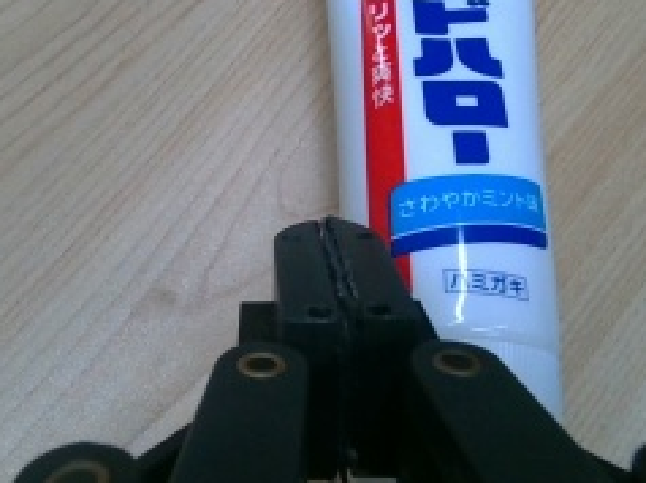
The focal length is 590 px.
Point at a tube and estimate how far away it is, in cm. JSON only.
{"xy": [451, 115], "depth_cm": 11.7}
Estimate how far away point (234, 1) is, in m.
0.159
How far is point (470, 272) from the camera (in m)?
0.107
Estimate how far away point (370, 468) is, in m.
0.082
